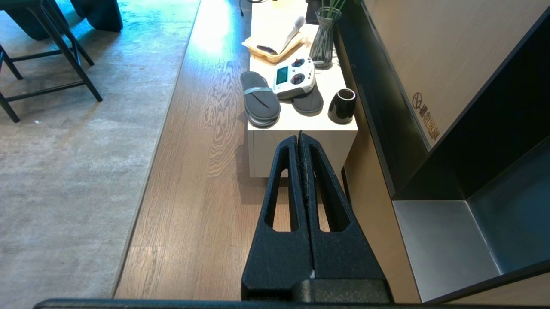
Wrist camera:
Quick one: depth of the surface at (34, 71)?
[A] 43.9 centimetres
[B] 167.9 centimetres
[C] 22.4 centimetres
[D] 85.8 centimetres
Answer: B
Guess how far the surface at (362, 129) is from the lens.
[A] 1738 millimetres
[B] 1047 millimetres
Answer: B
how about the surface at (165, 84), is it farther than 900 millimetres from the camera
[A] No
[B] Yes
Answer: B
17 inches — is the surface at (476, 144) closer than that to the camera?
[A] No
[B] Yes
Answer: A
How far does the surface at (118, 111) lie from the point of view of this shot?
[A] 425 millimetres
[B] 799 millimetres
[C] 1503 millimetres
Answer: C
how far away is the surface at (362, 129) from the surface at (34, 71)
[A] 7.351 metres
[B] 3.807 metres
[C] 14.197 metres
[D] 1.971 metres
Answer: D
